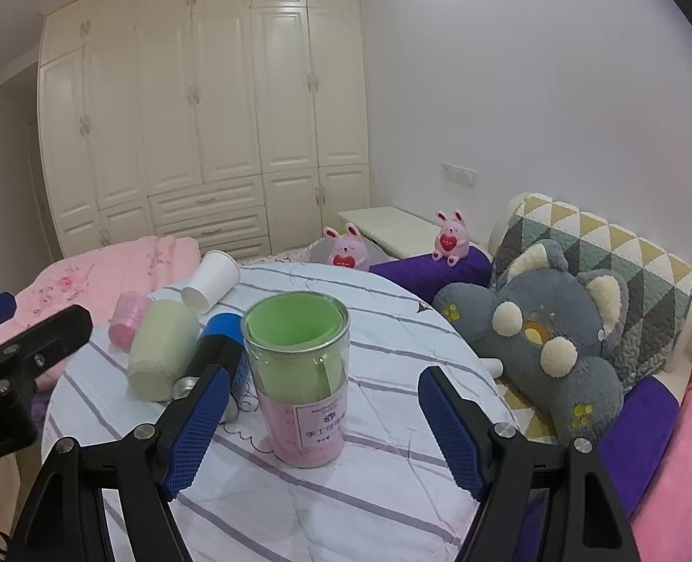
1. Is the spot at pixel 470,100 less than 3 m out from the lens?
Yes
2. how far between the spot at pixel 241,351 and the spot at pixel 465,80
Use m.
1.454 m
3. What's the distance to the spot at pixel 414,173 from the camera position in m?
1.693 m
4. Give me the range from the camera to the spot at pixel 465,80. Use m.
1.108 m
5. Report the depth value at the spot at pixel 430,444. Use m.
0.228 m
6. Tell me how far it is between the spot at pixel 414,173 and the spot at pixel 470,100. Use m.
0.618 m
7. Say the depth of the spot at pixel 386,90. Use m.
1.685 m
